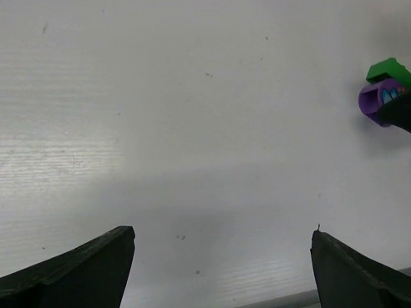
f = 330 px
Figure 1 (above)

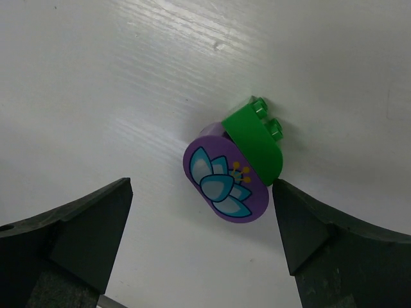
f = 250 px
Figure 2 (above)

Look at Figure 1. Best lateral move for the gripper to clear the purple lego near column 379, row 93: left.
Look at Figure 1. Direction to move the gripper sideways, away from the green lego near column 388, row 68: left.
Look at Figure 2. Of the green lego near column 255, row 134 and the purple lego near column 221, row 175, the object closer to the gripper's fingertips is the purple lego.
